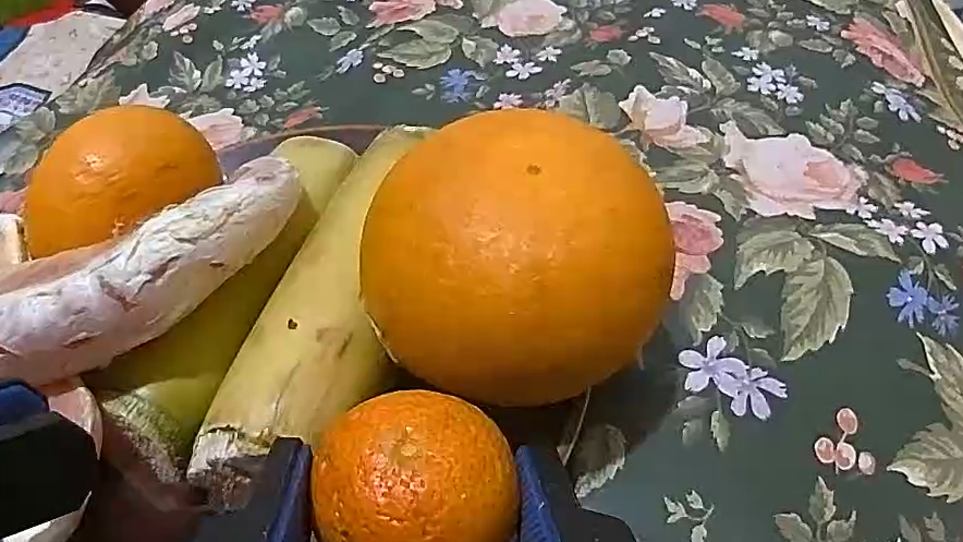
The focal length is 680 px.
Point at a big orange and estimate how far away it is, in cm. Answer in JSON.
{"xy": [517, 254], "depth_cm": 11.6}
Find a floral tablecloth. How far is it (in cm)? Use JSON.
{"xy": [864, 285], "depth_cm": 16.4}
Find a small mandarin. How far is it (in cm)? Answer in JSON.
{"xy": [414, 492], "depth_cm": 10.4}
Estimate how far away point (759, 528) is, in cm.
13.0
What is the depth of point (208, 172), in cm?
19.1
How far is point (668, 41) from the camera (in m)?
0.271
